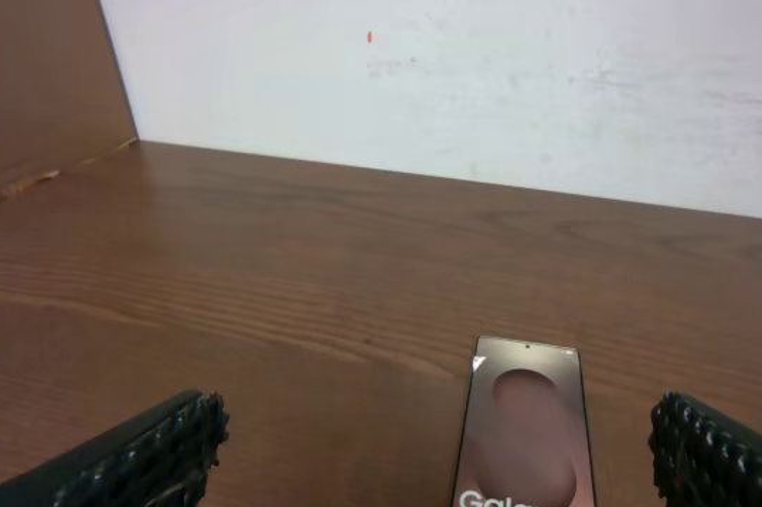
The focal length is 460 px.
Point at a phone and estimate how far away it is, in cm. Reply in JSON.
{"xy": [524, 465], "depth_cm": 25.6}
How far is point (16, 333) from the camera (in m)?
0.327
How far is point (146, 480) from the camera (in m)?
0.076
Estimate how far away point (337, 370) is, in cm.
31.9
